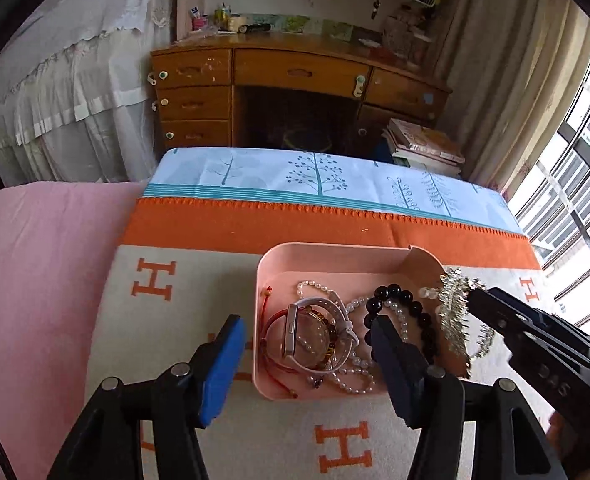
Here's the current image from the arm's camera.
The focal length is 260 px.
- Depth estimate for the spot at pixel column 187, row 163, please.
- About 13.6 inches
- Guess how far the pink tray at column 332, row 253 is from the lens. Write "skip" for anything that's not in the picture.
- About 9.1 inches
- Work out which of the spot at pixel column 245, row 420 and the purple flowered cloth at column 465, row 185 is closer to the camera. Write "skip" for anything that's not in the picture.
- skip
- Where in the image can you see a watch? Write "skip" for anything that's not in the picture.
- column 294, row 334
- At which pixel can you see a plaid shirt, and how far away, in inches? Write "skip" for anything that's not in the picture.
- skip
